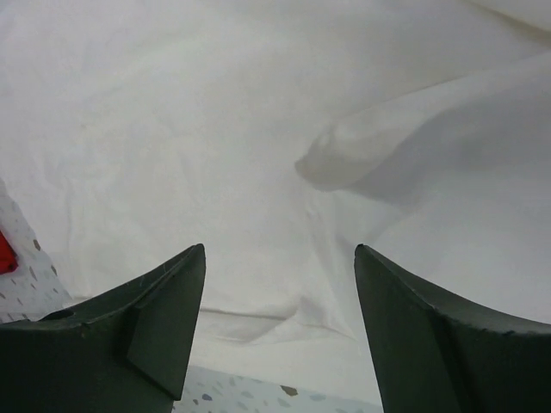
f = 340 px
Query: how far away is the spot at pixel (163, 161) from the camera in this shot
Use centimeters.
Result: 27.2 cm, roughly.
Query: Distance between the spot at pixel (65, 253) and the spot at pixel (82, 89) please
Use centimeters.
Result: Around 23.4 cm.
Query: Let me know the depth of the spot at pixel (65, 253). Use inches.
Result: It's roughly 16.6 in from the lens.
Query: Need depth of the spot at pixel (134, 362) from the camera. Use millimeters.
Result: Depth: 78 mm.
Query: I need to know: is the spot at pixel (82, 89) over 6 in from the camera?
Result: Yes
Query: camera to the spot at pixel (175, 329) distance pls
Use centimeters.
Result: That's 10.7 cm.
